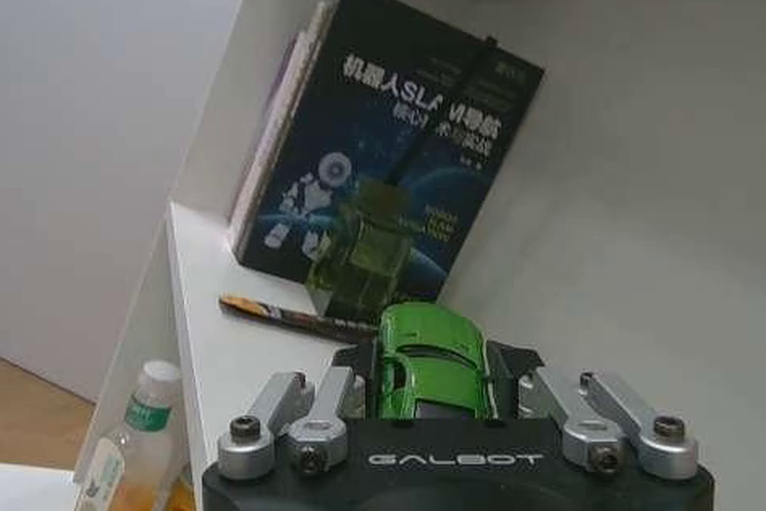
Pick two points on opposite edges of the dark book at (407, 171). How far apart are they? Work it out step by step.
Real size ≈ 18.5 cm
Opposite edges: (292, 120), (481, 205)
Size in pixels = √((481 - 292)² + (205 - 120)²) = 207 px
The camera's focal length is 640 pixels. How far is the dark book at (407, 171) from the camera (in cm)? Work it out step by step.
Distance = focal length · real size / size in pixels = 640 · 18.5 / 207 = 57.2 cm
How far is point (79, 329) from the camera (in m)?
2.20
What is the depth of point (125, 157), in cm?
210.2
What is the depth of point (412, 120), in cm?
55.0
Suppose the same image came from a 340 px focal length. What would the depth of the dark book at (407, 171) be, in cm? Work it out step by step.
Distance = focal length · real size / size in pixels = 340 · 18.5 / 207 = 30.4 cm
